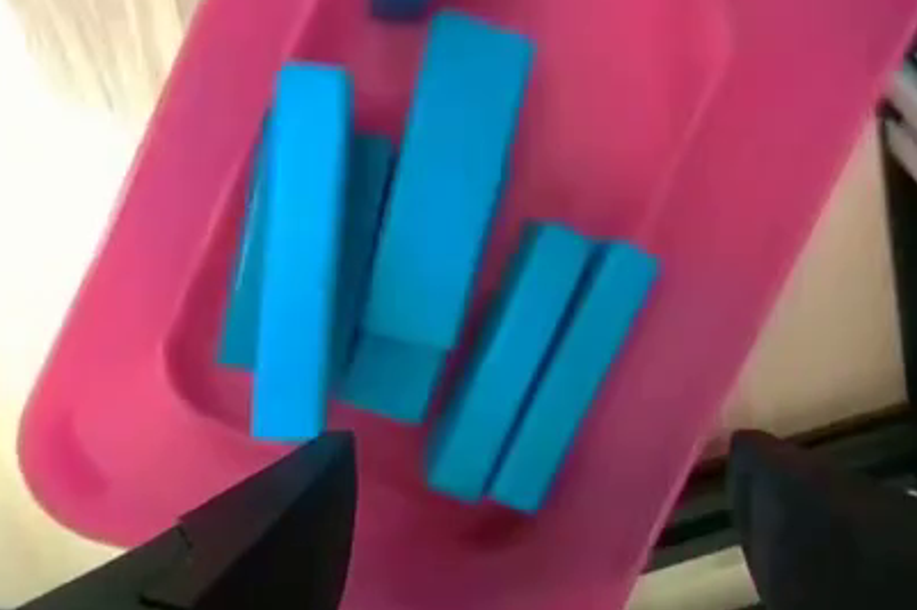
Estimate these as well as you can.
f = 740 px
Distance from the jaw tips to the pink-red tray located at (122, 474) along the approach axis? Roughly 42 mm.
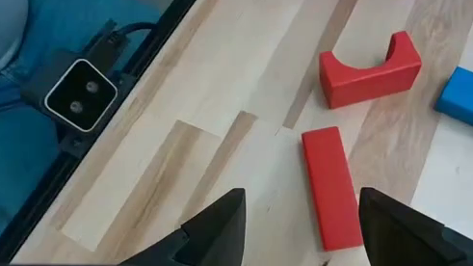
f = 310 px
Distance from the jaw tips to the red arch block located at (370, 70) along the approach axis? Roughly 109 mm.
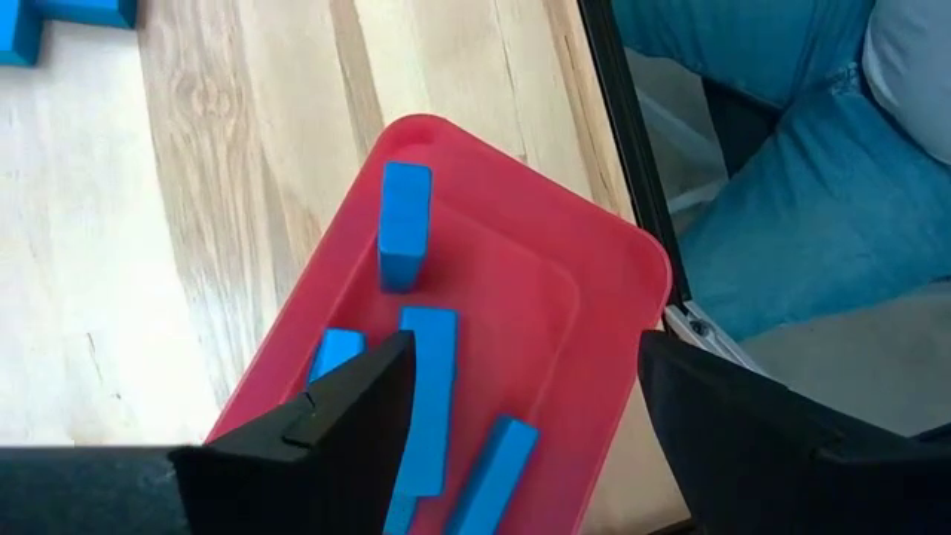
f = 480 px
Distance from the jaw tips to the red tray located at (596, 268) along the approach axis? Roughly 117 mm.
